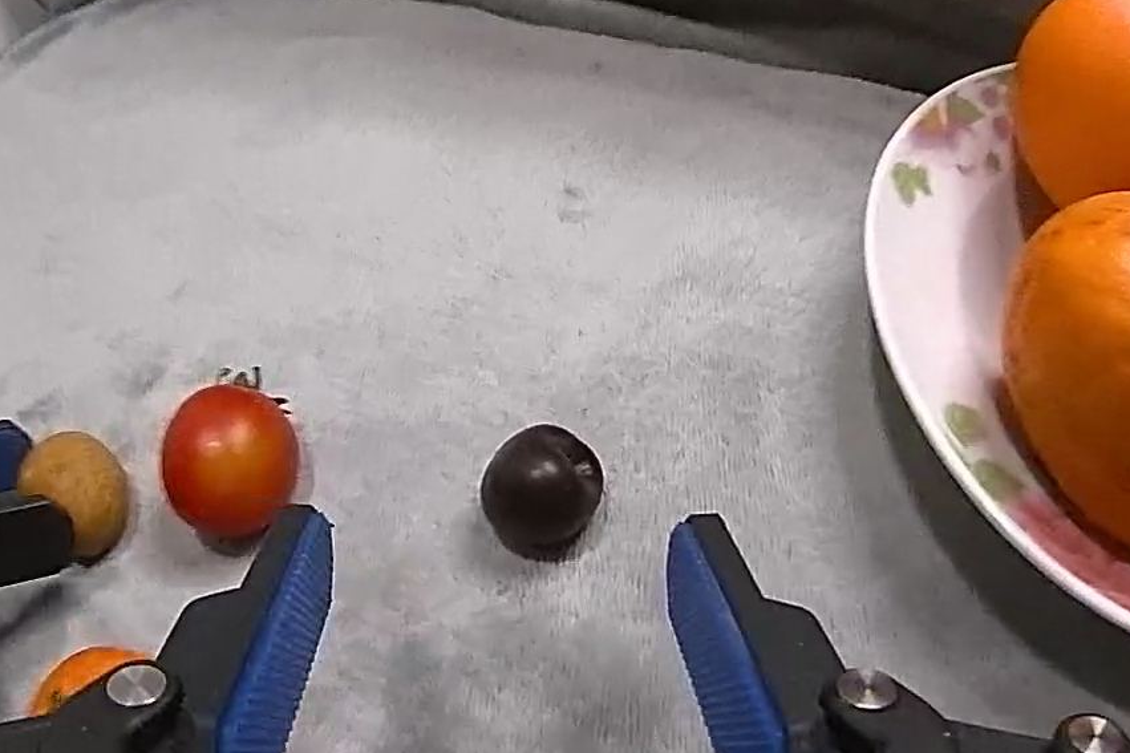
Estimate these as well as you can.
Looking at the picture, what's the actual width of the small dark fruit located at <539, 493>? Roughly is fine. 1 inch
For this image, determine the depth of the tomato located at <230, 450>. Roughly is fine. 6 inches
